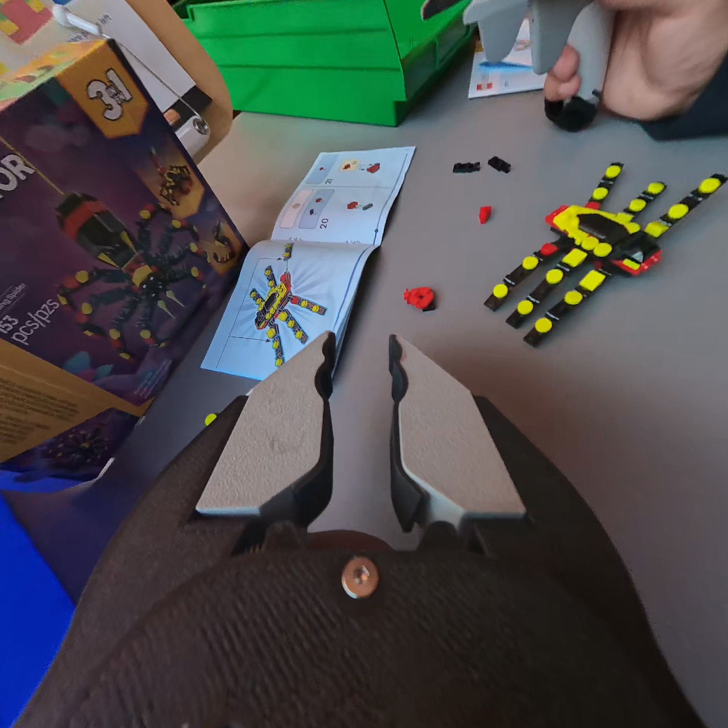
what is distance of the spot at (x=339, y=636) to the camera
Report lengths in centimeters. 4.4 centimeters
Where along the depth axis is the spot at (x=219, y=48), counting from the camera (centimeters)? 35.2 centimeters
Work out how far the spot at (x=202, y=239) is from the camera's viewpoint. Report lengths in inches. 8.6 inches
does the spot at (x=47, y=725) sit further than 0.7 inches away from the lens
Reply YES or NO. YES
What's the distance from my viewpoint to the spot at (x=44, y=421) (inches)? 6.4 inches
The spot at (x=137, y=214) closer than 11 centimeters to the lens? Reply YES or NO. NO
